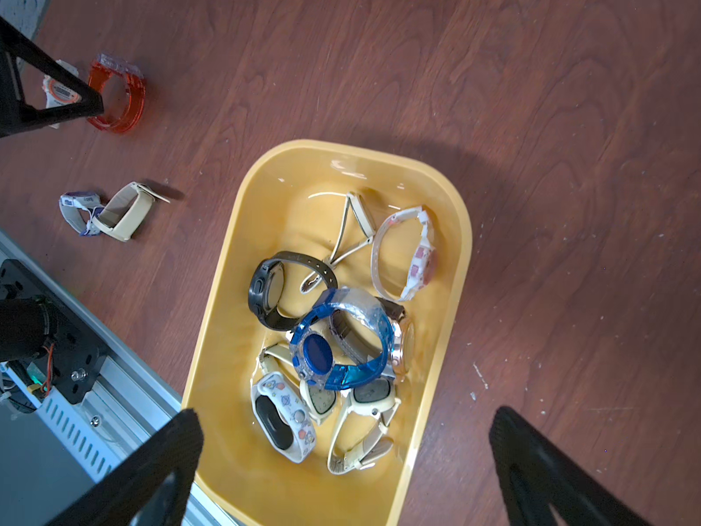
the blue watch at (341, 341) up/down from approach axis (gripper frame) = down 0.066 metres
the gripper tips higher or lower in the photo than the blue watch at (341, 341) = lower
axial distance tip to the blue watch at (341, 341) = 0.114 metres
